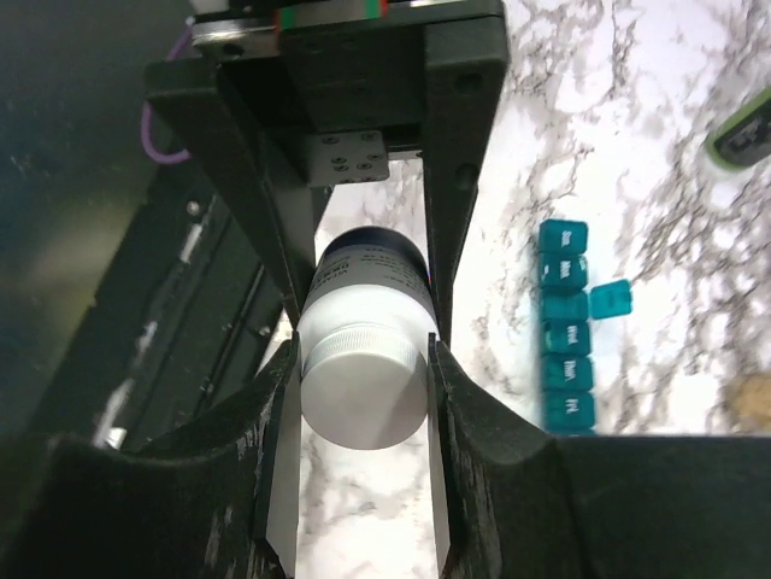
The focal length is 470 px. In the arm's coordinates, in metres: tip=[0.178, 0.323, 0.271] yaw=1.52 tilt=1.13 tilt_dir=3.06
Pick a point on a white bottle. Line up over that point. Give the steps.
White bottle: pixel (368, 320)
Spot straight below the gripper: (369, 354)
Error right in the picture ≈ -0.001 m
Error up in the picture ≈ 0.010 m
Picture right, in the arm's axes = (cos(yaw), sin(yaw)) = (cos(1.52), sin(1.52)) = (0.051, 0.999)
Picture up, in the arm's axes = (-sin(yaw), cos(yaw)) = (-0.999, 0.051)
Move = error right × picture right + error up × picture up = -0.001 × (0.051, 0.999) + 0.010 × (-0.999, 0.051) = (-0.010, 0.000) m
Goal = tip + move = (0.178, 0.323) + (-0.010, 0.000) = (0.168, 0.323) m
Distance to move = √((-0.010)² + 0.000²) = 0.010 m
Lined up already (within 0.02 m)? 0.010 < 0.02, so yes
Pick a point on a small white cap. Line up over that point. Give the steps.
Small white cap: pixel (365, 398)
Spot straight below the gripper: (369, 354)
Error right in the picture ≈ -0.001 m
Error up in the picture ≈ -0.014 m
Picture right, in the arm's axes = (cos(yaw), sin(yaw)) = (cos(1.52), sin(1.52)) = (0.051, 0.999)
Picture up, in the arm's axes = (-sin(yaw), cos(yaw)) = (-0.999, 0.051)
Move = error right × picture right + error up × picture up = -0.001 × (0.051, 0.999) + (-0.014) × (-0.999, 0.051) = (0.014, -0.002) m
Goal = tip + move = (0.178, 0.323) + (0.014, -0.002) = (0.192, 0.321) m
Distance to move = √(0.014² + (-0.002)²) = 0.014 m
Lined up already (within 0.02 m)? 0.014 < 0.02, so yes
